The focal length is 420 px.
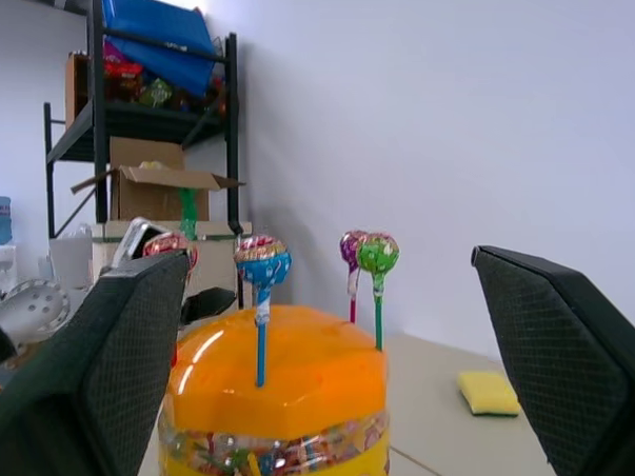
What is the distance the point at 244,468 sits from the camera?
0.631ft

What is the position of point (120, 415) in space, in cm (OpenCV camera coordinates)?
(-3.0, 2.7, 6.3)

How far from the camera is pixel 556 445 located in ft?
0.235

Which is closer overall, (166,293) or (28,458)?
(28,458)

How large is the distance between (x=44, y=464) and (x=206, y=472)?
0.537 feet

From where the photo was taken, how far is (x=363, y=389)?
8.53 inches

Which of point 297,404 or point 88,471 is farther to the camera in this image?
point 297,404

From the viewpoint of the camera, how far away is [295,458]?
196 millimetres

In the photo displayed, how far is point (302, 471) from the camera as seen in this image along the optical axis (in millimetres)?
197

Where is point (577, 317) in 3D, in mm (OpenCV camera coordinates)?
(42, 13, 66)

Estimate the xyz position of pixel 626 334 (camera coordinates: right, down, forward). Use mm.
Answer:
(47, 15, 63)

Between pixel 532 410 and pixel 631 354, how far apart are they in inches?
0.99

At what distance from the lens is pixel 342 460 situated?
0.207m

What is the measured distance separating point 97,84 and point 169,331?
4.823 feet

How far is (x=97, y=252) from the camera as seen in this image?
1.101m

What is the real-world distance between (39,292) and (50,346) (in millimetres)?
401

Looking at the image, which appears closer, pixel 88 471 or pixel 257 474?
pixel 88 471

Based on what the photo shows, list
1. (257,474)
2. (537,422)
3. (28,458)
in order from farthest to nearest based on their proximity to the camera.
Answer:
(257,474) → (537,422) → (28,458)

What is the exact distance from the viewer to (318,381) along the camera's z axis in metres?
0.207

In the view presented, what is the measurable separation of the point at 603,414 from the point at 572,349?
0.033 feet

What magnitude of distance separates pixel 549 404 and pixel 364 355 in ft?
0.531

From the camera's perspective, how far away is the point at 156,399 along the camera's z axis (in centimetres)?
7.8

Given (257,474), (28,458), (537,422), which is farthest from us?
(257,474)
